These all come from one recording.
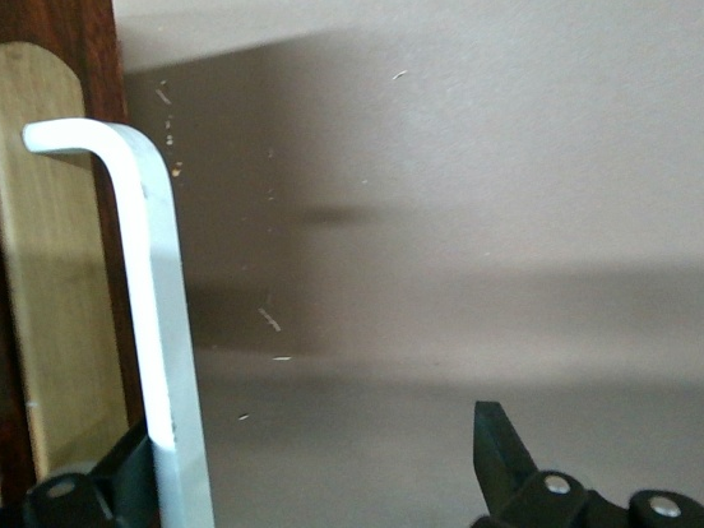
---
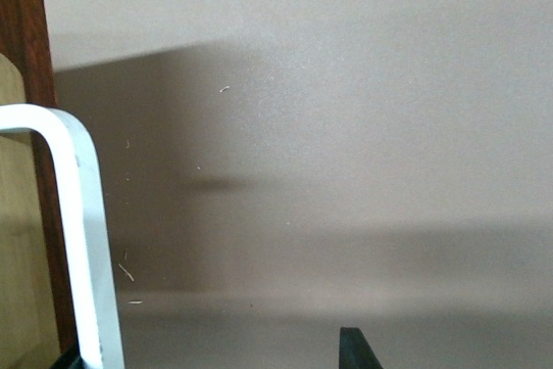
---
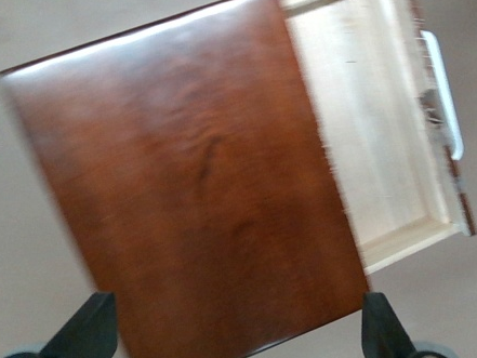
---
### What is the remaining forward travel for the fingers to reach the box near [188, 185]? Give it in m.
0.232 metres

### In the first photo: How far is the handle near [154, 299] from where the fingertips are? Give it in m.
0.075 metres

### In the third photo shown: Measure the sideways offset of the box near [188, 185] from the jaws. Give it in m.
0.063 metres left

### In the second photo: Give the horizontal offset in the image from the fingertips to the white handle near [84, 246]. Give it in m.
0.040 metres left

